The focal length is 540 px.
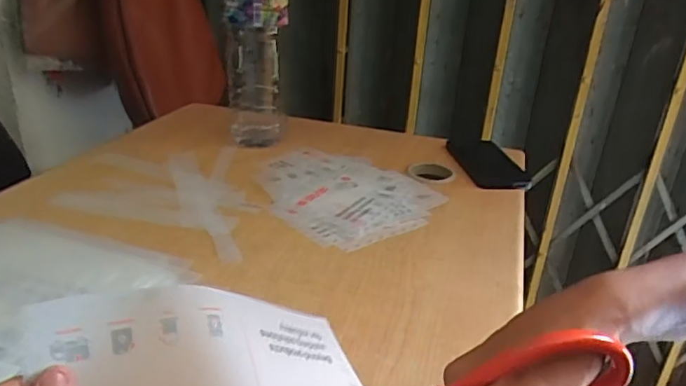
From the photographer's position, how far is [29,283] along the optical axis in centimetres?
44.2

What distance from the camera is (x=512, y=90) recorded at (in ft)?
3.584

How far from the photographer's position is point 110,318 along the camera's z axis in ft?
0.969

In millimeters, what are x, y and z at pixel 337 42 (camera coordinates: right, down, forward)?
(-11, -304, 1084)

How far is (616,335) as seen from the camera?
0.888 ft

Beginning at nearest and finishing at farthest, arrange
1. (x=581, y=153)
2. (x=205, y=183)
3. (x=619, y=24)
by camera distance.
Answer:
(x=205, y=183) < (x=619, y=24) < (x=581, y=153)

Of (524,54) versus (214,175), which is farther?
(524,54)

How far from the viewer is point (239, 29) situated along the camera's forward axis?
2.335ft

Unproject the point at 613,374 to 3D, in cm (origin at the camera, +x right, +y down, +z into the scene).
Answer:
(13.8, 9.3, 27.2)

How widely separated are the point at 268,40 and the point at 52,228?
0.356 metres

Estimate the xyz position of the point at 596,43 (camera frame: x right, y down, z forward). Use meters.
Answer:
(0.475, -0.279, 1.002)

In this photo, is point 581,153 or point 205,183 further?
point 581,153

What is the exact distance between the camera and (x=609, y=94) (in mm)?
1078

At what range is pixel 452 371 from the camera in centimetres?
29.3

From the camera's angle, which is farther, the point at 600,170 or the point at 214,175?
the point at 600,170

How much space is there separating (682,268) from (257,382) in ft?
0.810

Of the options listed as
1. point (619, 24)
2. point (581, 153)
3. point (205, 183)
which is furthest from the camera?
point (581, 153)

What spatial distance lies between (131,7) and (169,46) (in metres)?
0.094

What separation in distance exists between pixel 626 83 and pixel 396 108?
462 millimetres

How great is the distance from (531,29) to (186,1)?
68.3 cm

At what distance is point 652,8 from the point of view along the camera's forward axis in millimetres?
1024

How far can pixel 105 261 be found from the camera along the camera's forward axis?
0.491 metres

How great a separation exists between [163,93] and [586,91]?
809 mm
